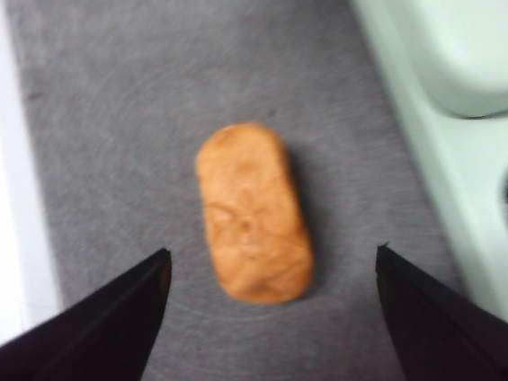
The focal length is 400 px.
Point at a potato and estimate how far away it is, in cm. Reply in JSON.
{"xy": [253, 210], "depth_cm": 19.2}
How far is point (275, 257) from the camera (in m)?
0.189
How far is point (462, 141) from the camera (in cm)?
19.3
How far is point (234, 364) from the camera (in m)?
0.216
